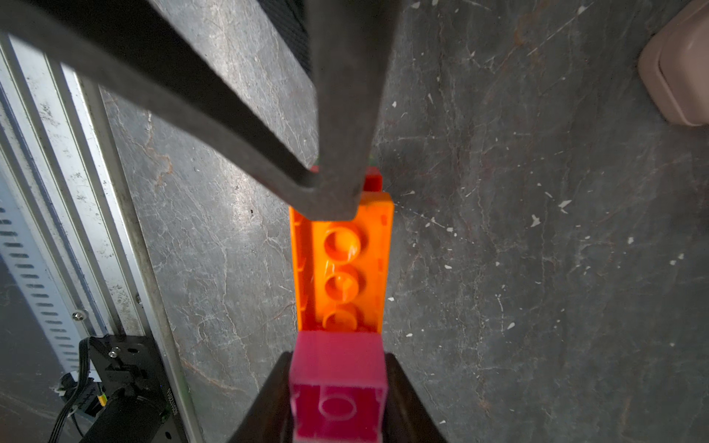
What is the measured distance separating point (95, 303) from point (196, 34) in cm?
26.6

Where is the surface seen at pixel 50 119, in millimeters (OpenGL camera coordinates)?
(-222, 73, -189)

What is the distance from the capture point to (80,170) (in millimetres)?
204

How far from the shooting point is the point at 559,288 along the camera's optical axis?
238 mm

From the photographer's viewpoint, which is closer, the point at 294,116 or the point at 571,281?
the point at 294,116

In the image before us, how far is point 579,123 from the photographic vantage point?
0.598 feet

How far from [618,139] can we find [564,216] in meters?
0.061

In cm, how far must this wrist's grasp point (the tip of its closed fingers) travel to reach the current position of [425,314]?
18.4

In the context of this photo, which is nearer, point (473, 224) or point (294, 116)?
point (294, 116)

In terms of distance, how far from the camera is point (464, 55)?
0.549 feet

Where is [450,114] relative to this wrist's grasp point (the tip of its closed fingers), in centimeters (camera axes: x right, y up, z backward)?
(7.9, 12.4, -8.6)

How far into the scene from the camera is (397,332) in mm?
264

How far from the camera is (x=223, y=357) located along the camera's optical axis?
284 mm

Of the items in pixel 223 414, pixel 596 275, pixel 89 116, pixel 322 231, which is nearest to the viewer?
pixel 322 231

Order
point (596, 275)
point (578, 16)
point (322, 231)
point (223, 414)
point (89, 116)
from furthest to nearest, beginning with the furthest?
1. point (223, 414)
2. point (596, 275)
3. point (89, 116)
4. point (578, 16)
5. point (322, 231)

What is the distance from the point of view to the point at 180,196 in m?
0.211

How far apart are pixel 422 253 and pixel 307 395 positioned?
177mm

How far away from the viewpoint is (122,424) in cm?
26.5

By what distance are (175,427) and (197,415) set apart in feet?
0.085

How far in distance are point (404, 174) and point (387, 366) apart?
14.6 centimetres

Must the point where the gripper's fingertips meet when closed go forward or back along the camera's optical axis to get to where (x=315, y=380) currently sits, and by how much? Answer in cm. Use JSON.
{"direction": "back", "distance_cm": 2.0}

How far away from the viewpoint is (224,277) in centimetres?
24.1

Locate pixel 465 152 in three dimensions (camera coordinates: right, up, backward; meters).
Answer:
(0.095, 0.050, -0.192)

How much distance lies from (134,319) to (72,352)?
0.096 m

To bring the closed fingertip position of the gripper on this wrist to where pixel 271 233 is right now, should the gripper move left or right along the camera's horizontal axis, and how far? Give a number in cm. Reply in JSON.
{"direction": "left", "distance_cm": 6.3}

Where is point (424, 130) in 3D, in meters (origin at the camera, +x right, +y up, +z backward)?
(0.062, 0.064, -0.186)

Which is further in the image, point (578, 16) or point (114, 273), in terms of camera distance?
point (114, 273)
